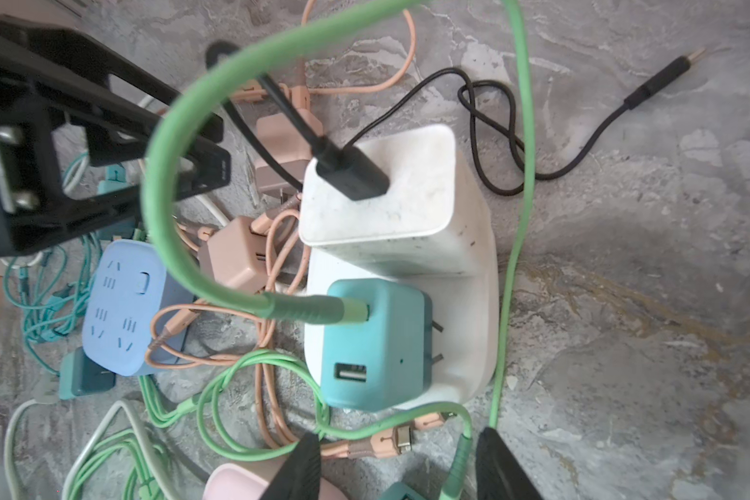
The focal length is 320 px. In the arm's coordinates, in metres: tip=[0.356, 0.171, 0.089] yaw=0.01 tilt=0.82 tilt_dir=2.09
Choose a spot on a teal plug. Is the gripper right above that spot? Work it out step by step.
Teal plug: at (375, 342)
Going straight down, the gripper lands at: (443, 415)
Offset right in the image ~ -0.004 m
Offset up in the image ~ 0.029 m
Image right, in the arm's axes = (cos(yaw), sin(yaw)) = (cos(0.01), sin(0.01)) = (1.000, 0.010)
Image up, in the arm's axes = (-sin(yaw), cos(yaw)) = (-0.010, 1.000)
Move = offset right * image right + offset up * image up = -0.004 * (1.000, 0.010) + 0.029 * (-0.010, 1.000) = (-0.004, 0.029) m
Goal = tip + move = (0.356, 0.171) + (-0.004, 0.029) = (0.352, 0.200) m
Distance to move = sqrt((-0.004)**2 + 0.029**2) = 0.029 m
Lined up (within 0.02 m)? 0.029 >= 0.02, so no
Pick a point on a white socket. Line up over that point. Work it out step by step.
White socket: at (471, 302)
Going straight down, the gripper lands at: (443, 415)
Offset right in the image ~ 0.015 m
Offset up in the image ~ 0.044 m
Image right, in the arm's axes = (cos(yaw), sin(yaw)) = (cos(0.01), sin(0.01)) = (1.000, 0.010)
Image up, in the arm's axes = (-sin(yaw), cos(yaw)) = (-0.010, 1.000)
Move = offset right * image right + offset up * image up = 0.015 * (1.000, 0.010) + 0.044 * (-0.010, 1.000) = (0.015, 0.044) m
Goal = tip + move = (0.356, 0.171) + (0.015, 0.044) = (0.371, 0.215) m
Distance to move = sqrt(0.015**2 + 0.044**2) = 0.046 m
Lined up to begin with (within 0.02 m)? 0.046 >= 0.02, so no
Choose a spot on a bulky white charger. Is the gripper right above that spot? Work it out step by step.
Bulky white charger: at (389, 196)
Going straight down, the gripper lands at: (443, 415)
Offset right in the image ~ 0.008 m, after correcting for the viewing angle (in raw pixels, the point is left of the landing spot)
Offset up in the image ~ 0.068 m
Image right, in the arm's axes = (cos(yaw), sin(yaw)) = (cos(0.01), sin(0.01)) = (1.000, 0.010)
Image up, in the arm's axes = (-sin(yaw), cos(yaw)) = (-0.010, 1.000)
Move = offset right * image right + offset up * image up = 0.008 * (1.000, 0.010) + 0.068 * (-0.010, 1.000) = (0.007, 0.068) m
Goal = tip + move = (0.356, 0.171) + (0.007, 0.068) = (0.363, 0.239) m
Distance to move = sqrt(0.007**2 + 0.068**2) = 0.068 m
Lined up (within 0.02 m)? 0.068 >= 0.02, so no
